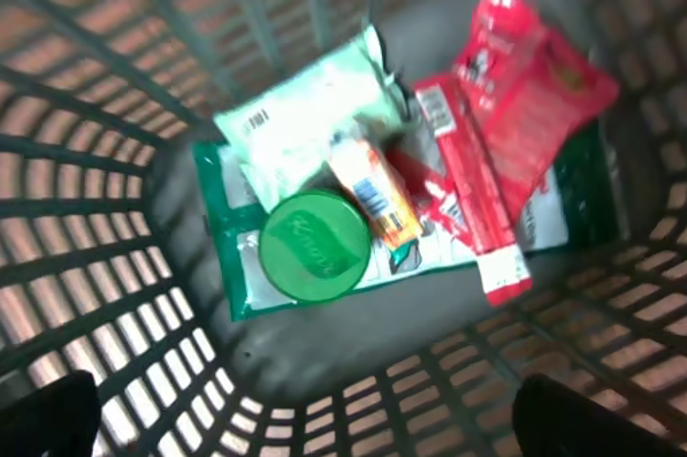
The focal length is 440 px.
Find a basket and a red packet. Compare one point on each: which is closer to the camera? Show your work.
Basket: at (47, 100), depth ≈ 20.8 cm
Red packet: at (504, 273), depth ≈ 28.3 cm
Comparison: 20.8 < 28.3
Closer to the camera: basket
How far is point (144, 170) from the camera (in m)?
0.328
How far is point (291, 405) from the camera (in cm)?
33.8
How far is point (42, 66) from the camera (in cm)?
18.9
